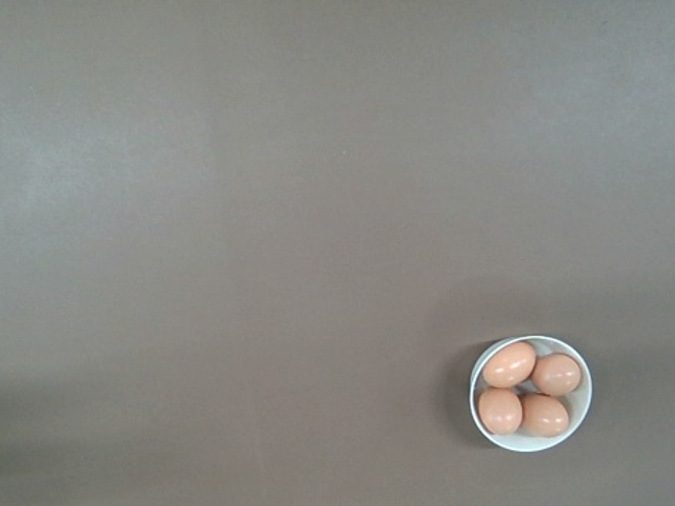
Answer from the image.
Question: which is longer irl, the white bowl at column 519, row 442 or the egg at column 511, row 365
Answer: white bowl

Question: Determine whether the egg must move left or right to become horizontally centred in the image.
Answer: left

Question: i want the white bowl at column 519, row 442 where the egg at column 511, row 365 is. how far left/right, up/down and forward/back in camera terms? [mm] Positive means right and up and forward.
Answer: (-13, 77, -13)

